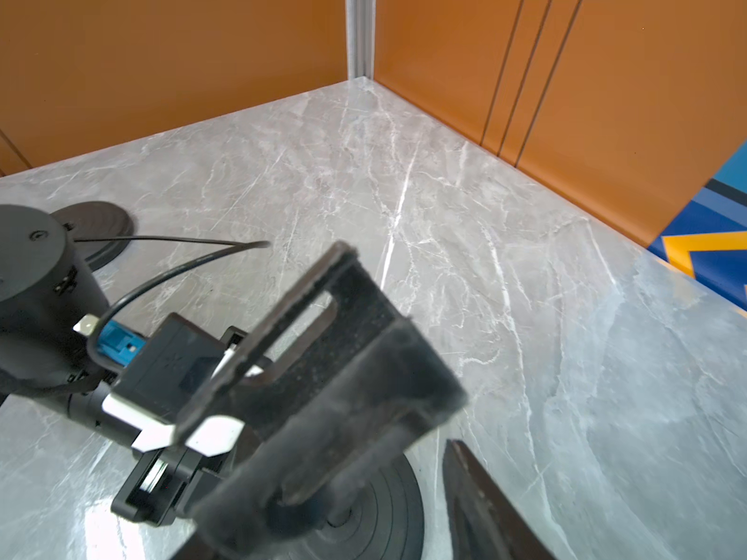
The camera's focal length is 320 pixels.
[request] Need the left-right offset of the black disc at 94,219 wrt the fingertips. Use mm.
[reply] 318 millimetres left
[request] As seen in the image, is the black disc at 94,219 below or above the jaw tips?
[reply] above
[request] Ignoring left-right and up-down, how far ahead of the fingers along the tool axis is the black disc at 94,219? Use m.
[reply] about 0.296 metres
